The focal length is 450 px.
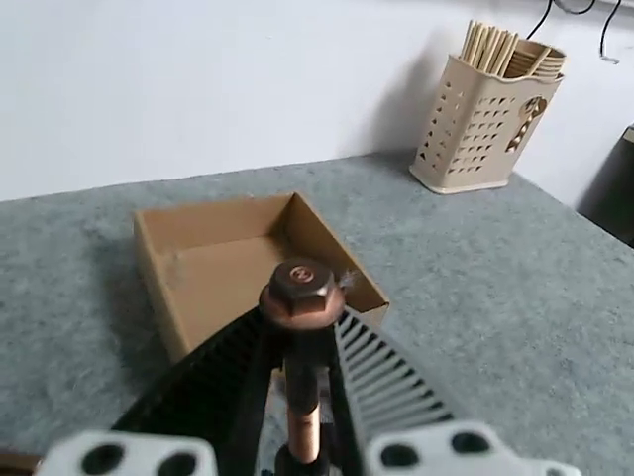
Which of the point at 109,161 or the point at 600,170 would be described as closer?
the point at 109,161

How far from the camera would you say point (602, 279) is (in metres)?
0.50

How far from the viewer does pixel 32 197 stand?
42.4 cm

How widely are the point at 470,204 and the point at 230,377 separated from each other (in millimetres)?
535

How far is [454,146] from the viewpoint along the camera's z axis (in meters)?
0.54

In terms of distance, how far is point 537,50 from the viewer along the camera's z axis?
53.2cm

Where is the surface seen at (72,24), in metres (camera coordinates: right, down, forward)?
(-0.195, -0.170, 0.358)

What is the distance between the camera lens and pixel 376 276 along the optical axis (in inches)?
17.10

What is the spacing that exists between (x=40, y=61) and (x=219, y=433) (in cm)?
39.1

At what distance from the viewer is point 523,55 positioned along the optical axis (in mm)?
531

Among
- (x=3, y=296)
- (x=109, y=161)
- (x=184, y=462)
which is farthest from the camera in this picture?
(x=109, y=161)

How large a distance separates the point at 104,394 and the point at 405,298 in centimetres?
25.7

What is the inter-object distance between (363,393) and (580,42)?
782mm

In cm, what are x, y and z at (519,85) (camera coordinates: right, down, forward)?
(23.2, -17.3, 51.4)

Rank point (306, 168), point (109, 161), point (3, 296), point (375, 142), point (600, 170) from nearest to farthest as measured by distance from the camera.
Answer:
point (3, 296), point (109, 161), point (306, 168), point (375, 142), point (600, 170)

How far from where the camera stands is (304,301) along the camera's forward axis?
0.10 meters

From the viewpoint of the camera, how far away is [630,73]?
0.81 m

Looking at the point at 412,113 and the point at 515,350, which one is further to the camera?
the point at 412,113

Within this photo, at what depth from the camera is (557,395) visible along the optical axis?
0.36 m

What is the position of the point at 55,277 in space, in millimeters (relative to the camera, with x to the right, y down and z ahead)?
(-207, 32, 356)

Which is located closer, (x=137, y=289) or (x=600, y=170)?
(x=137, y=289)

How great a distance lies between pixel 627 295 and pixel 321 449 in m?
0.48

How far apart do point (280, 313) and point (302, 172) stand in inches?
18.35
